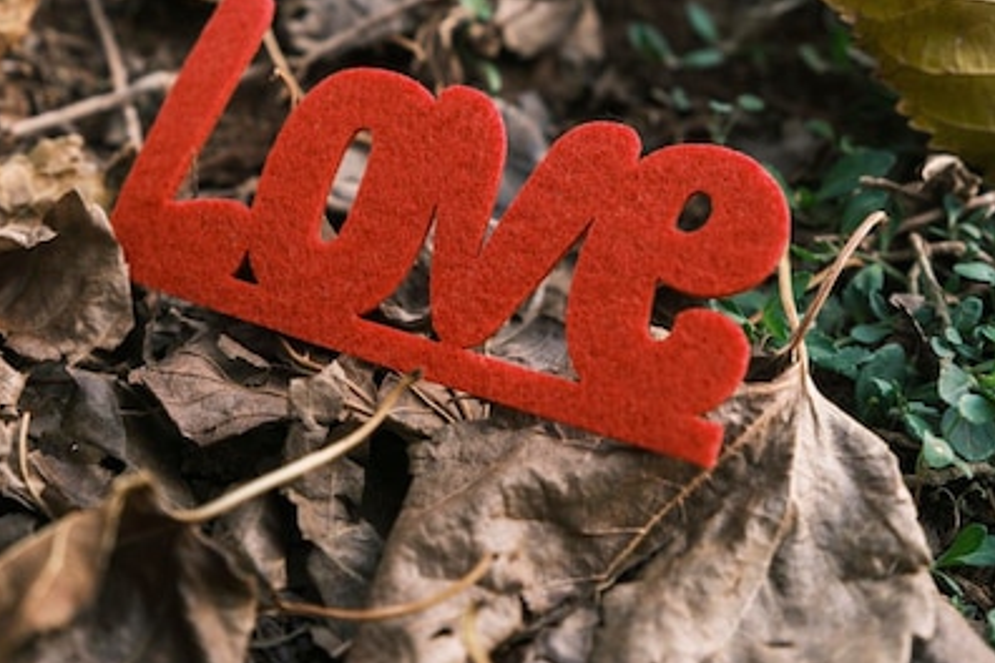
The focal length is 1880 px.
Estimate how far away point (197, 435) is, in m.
0.207
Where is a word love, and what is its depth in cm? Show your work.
Location: (466, 252)
Edge pixels: (139, 156), (737, 327)
Size in the image = √((737 - 139)² + (327 - 156)²) = 622 px
Actual size ≈ 7.0 cm
Depth = focal length · actual size / size in the image = 1880 · 7.0 / 622 = 21.2 cm
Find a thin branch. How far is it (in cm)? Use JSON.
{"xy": [8, 134], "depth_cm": 25.1}
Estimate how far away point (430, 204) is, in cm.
21.5
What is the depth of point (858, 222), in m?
0.236
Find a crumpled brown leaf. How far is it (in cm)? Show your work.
Location: (672, 586)
Edge pixels: (370, 601), (923, 571)
Size in the image = √((923 - 370)² + (601 - 571)²) = 554 px
Actual size ≈ 5.8 cm
Depth = focal length · actual size / size in the image = 1880 · 5.8 / 554 = 19.7 cm
